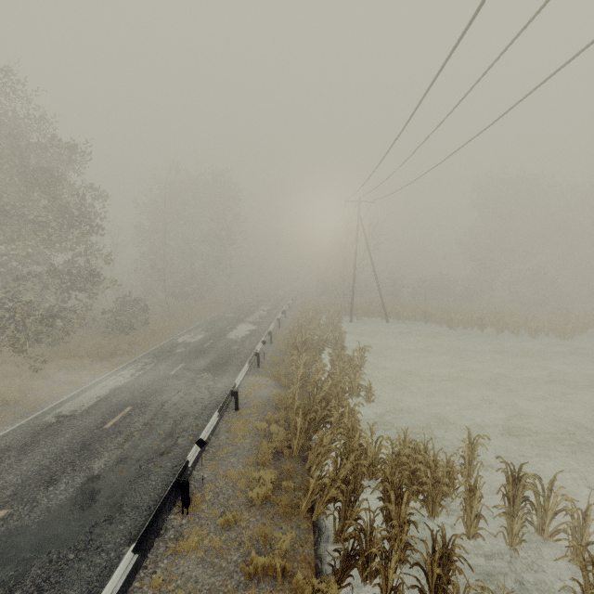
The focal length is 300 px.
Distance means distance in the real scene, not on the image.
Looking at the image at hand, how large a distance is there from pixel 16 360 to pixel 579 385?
3239 centimetres

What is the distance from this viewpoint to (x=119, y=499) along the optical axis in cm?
752

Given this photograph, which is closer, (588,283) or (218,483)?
(218,483)

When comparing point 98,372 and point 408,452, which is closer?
point 408,452

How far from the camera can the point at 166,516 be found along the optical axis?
7199mm

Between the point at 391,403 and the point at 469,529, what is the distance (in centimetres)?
729

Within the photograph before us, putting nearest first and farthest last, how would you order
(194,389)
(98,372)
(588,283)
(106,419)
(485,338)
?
(106,419) → (194,389) → (98,372) → (485,338) → (588,283)

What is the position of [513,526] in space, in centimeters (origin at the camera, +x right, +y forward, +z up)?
(483, 662, -512)

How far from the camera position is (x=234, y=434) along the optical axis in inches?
417

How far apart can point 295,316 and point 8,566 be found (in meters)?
27.5

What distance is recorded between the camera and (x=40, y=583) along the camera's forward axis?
18.3 feet

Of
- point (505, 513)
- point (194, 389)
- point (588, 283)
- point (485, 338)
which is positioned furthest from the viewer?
point (588, 283)

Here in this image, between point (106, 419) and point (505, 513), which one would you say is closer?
point (505, 513)

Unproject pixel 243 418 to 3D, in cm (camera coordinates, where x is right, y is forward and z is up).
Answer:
(-212, 1181, -482)

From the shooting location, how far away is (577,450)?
10.5m

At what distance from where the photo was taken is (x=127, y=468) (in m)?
8.64

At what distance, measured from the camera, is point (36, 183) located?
13.4 meters

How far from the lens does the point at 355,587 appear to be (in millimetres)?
6078

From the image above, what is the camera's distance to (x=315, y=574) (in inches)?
240

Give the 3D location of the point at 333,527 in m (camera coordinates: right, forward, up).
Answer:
(0.85, 6.85, -5.32)
